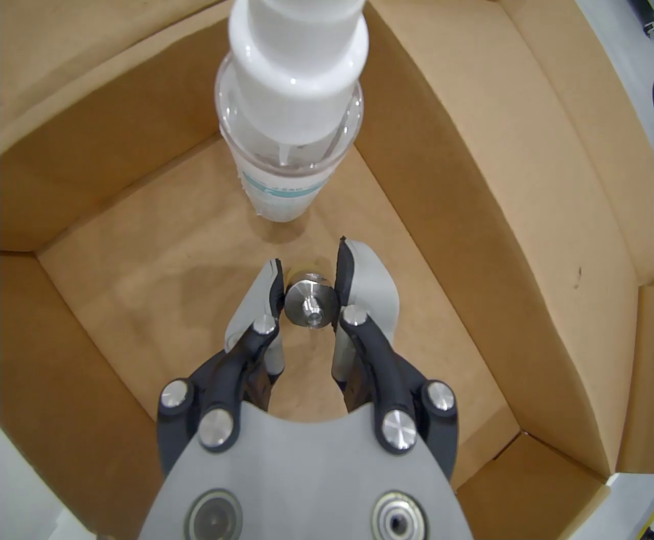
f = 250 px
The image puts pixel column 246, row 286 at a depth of 15 centimeters.
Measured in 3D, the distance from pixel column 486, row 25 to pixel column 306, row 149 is 21 centimeters.
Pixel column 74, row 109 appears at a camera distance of 8 centimeters.
